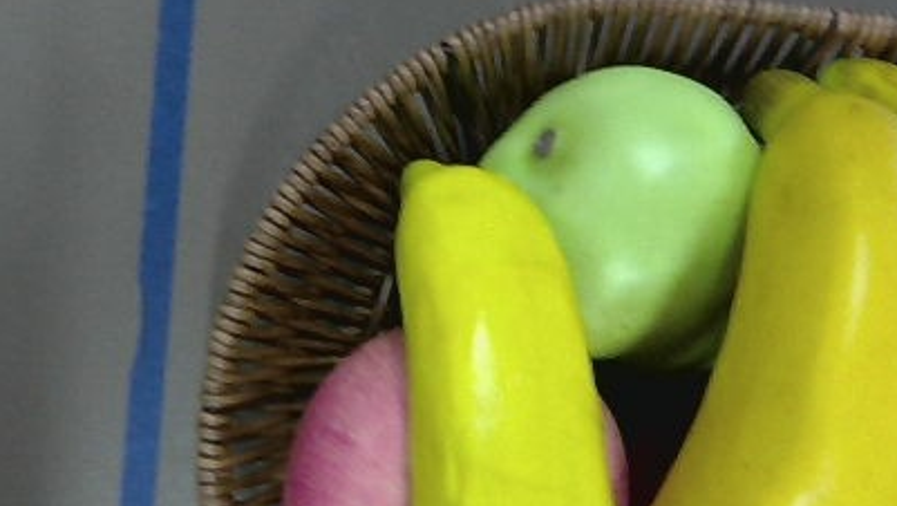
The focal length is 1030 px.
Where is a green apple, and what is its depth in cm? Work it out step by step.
Location: (631, 155)
Opposite edges: (576, 79), (717, 321)
Apparent span = √((717 − 576)² + (321 − 79)²) = 280 px
Physical span ≈ 5.5 cm
Distance = focal length × physical span ÷ apparent span = 1030 × 5.5 ÷ 280 = 20.2 cm
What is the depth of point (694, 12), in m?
0.23
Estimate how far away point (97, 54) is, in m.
0.28
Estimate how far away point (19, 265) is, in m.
0.28
